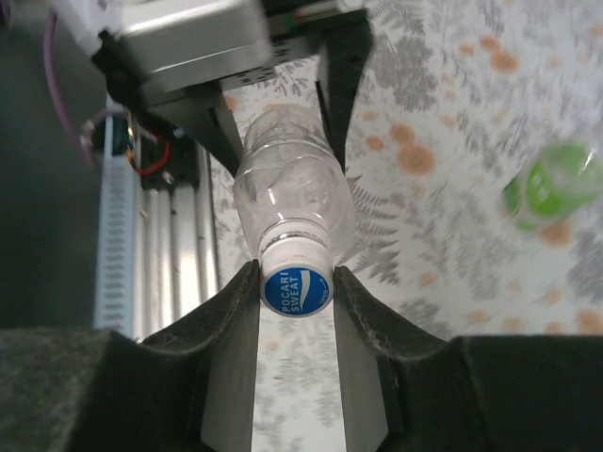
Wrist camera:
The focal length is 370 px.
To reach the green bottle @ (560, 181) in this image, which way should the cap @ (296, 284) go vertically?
up
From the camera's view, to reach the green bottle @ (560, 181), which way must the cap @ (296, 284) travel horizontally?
right
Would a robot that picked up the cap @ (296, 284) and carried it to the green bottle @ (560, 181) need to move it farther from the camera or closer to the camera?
farther
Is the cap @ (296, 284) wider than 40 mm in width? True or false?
false
